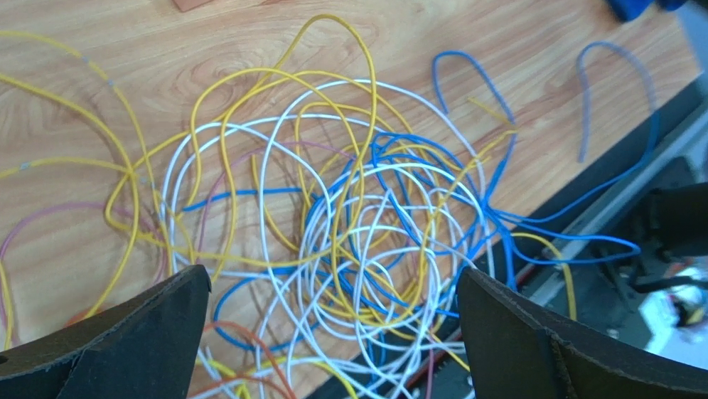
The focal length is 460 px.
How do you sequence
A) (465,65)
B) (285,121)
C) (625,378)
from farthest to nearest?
(465,65) > (285,121) > (625,378)

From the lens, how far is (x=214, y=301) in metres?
0.216

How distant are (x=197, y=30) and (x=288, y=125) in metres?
0.068

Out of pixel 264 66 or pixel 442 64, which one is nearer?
pixel 264 66

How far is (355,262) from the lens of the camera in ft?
0.805

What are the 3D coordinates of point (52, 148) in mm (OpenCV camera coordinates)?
(-132, -22, 195)

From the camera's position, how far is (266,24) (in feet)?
0.874

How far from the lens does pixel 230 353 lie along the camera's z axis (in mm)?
214

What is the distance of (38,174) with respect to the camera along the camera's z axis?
0.624 ft

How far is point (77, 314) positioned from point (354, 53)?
21.2 centimetres

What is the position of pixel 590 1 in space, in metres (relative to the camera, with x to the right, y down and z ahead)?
(0.229, -0.191, 0.465)

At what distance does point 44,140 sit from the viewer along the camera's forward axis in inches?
7.66

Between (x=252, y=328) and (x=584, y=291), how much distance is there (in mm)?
268

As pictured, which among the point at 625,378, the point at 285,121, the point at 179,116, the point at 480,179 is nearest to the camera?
the point at 625,378

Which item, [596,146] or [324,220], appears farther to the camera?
[596,146]

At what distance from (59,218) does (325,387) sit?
150mm

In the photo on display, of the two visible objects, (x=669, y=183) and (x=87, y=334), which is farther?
(x=669, y=183)

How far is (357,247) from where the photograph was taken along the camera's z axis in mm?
254

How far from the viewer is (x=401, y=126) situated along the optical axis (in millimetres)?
303

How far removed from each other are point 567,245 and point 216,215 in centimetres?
27.7

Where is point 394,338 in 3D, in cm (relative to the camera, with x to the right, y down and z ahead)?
(2.3, 8.0, 26.3)

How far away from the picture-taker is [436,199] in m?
0.302

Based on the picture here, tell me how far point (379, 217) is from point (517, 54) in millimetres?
206
